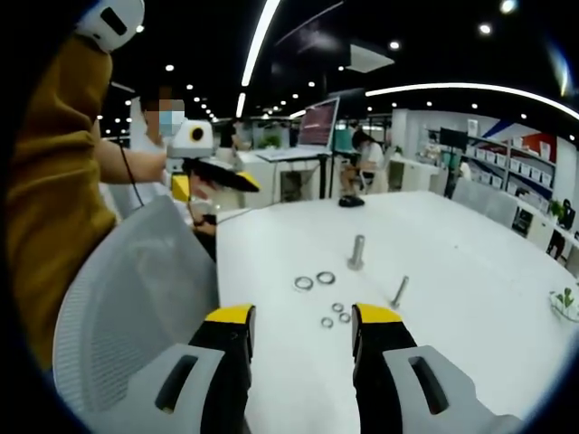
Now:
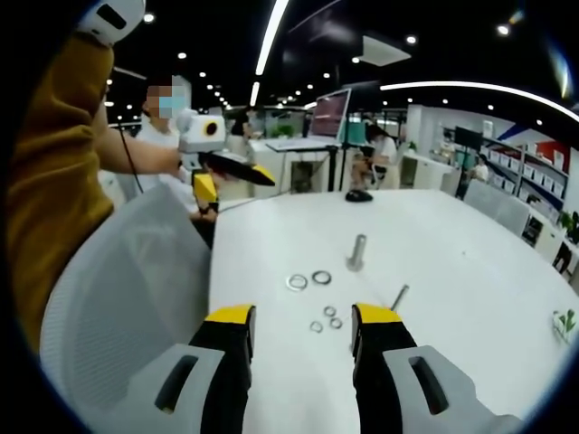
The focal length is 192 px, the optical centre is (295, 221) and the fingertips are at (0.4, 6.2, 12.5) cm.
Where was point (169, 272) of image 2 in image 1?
[169, 286]
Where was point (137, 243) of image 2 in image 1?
[136, 257]
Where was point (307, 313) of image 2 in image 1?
[313, 312]
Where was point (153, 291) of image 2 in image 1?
[156, 304]
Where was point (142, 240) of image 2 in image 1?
[140, 254]
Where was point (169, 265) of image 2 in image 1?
[170, 280]
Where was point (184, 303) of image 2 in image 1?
[189, 315]
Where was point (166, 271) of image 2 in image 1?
[167, 285]
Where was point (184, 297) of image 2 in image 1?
[188, 309]
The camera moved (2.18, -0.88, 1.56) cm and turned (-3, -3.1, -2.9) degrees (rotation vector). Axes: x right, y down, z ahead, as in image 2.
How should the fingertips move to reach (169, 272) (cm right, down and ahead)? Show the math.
Same point in image 1: (169, 286)
Lens distortion: too large to triangulate
Estimated depth: about 23.6 cm
Right of the camera: about -18.9 cm
Down from the camera: about 7.7 cm
Offset = (right, down, depth) - fingertips = (-18.9, 7.7, 23.6) - (0.4, 6.2, 12.5) = (-19.3, 1.5, 11.1) cm
Between the fingers? no
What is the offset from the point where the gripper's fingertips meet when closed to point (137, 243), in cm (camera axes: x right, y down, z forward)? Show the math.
Same point in image 1: (136, 257)
Lens distortion: too large to triangulate
Estimated depth: about 19.2 cm
Right of the camera: about -21.3 cm
Down from the camera: about 3.0 cm
Offset = (right, down, depth) - fingertips = (-21.3, 3.0, 19.2) - (0.4, 6.2, 12.5) = (-21.7, -3.2, 6.7) cm
Between the fingers? no
